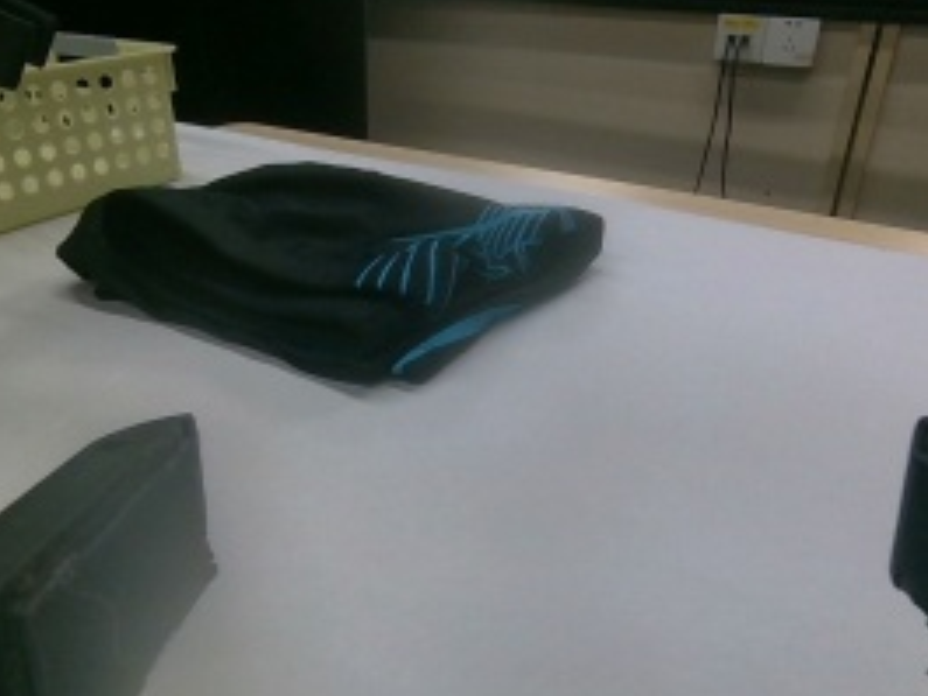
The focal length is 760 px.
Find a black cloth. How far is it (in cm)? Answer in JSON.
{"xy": [348, 267], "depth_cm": 30.1}
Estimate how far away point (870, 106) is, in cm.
132.3
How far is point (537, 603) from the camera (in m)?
0.20
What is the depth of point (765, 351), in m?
0.31
